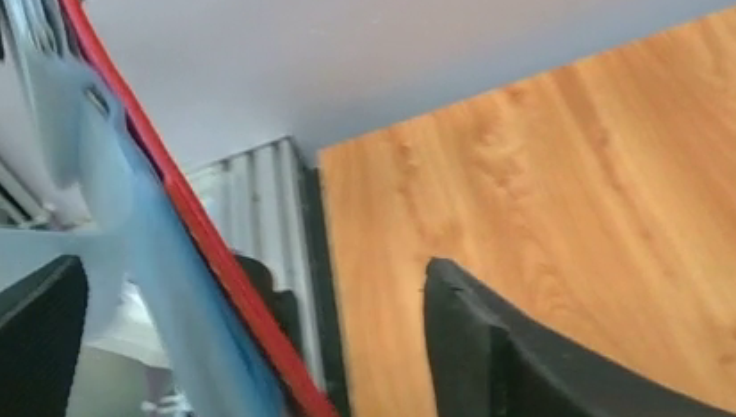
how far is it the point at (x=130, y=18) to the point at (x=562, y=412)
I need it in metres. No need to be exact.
They're about 0.69 m apart.
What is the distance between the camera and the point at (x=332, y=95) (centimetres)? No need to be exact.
I'd estimate 79 cm.
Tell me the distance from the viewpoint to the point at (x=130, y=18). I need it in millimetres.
692 mm or so.
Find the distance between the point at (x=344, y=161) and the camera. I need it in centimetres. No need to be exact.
The depth is 78 cm.
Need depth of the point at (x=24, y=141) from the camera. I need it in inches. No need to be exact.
I'd say 30 in.
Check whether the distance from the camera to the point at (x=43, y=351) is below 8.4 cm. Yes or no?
no
